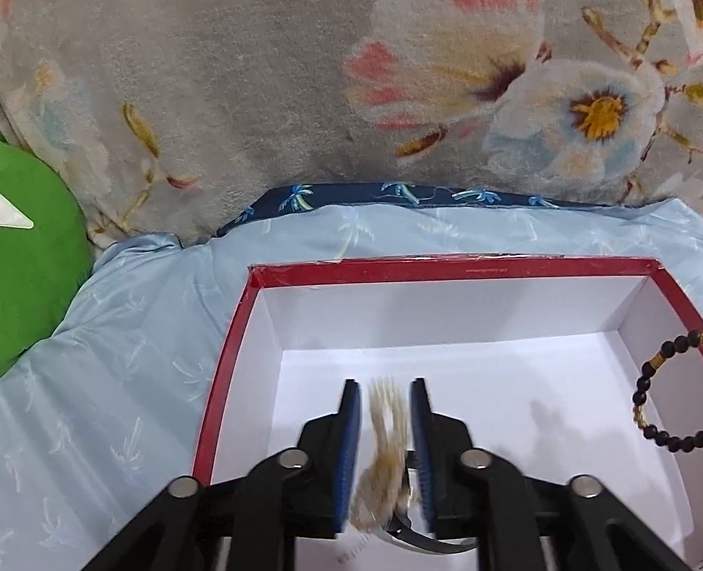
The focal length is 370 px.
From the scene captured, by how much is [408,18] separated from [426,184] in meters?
0.189

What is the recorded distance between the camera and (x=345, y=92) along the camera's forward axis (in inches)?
11.71

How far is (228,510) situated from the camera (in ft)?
0.220

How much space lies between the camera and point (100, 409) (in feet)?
0.841

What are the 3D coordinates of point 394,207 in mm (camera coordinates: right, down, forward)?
(41, -76, 346)

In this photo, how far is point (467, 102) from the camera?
0.299 m

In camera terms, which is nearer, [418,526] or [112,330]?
[418,526]

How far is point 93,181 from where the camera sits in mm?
357

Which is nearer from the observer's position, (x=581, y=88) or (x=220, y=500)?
(x=220, y=500)

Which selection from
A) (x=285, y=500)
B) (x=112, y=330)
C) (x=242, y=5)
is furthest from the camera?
(x=112, y=330)

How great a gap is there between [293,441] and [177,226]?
1.014 ft

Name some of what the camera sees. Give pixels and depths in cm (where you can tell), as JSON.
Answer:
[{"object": "grey floral blanket", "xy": [265, 58], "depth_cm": 26.7}, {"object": "bracelet", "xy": [681, 394]}, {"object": "red box", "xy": [444, 268], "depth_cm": 24.0}]

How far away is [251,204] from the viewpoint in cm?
40.0

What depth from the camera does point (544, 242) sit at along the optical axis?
1.059ft

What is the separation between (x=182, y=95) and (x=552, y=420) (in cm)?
42.6

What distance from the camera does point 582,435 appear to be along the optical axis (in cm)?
21.6

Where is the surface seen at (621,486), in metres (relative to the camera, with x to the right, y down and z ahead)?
(0.191, 0.145, 0.178)

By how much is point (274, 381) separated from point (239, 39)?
0.943ft
